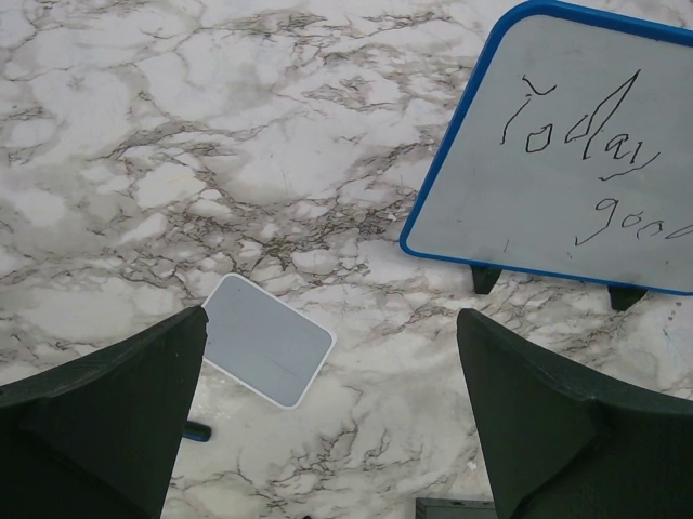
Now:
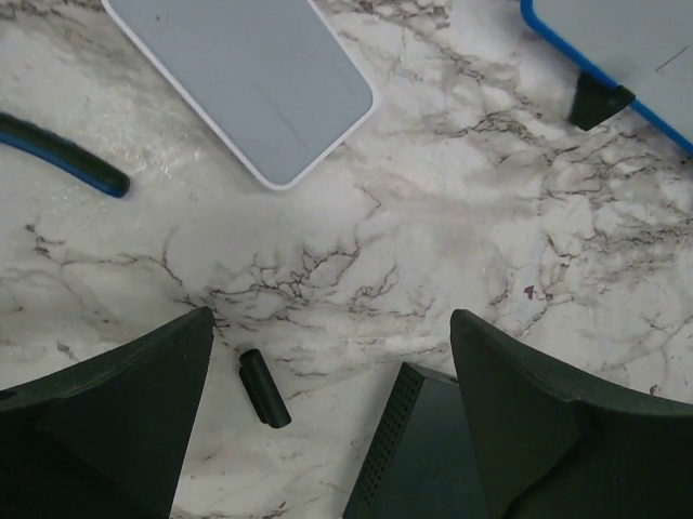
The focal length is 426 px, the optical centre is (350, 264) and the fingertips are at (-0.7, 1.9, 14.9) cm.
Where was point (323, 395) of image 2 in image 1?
out of view
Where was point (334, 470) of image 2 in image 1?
out of view
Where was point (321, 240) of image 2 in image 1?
[330, 428]
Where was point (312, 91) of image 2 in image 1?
[295, 347]
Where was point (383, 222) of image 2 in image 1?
[368, 402]
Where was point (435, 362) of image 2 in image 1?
[441, 492]
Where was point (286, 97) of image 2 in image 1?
[282, 356]
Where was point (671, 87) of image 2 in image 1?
[523, 253]
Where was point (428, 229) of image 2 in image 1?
[400, 397]
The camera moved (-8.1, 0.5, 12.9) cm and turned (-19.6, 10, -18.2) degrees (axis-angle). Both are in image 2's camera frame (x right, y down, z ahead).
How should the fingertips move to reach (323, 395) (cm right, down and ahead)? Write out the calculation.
Same point in image 1: out of view, so can't triangulate
Estimated depth: about 23.0 cm
Right of the camera = (x - centre x) * depth / focal length = (323 - 350) * 23.0 / 426 = -1.5 cm
Down from the camera = (y - centre y) * depth / focal length = (395 - 264) * 23.0 / 426 = 7.1 cm
From the fingertips = (right, down, depth) - fingertips = (-1.5, 7.1, 23.0) - (-0.7, 1.9, 14.9) = (-0.8, 5.2, 8.1) cm
Between the fingers? no
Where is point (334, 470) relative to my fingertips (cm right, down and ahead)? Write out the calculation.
Same point in image 1: out of view, so can't triangulate
Estimated depth: about 23.9 cm
Right of the camera = (x - centre x) * depth / focal length = (334 - 350) * 23.9 / 426 = -0.9 cm
Down from the camera = (y - centre y) * depth / focal length = (470 - 264) * 23.9 / 426 = 11.6 cm
From the fingertips = (right, down, depth) - fingertips = (-0.9, 11.6, 23.9) - (-0.7, 1.9, 14.9) = (-0.2, 9.7, 9.0) cm
Between the fingers? no
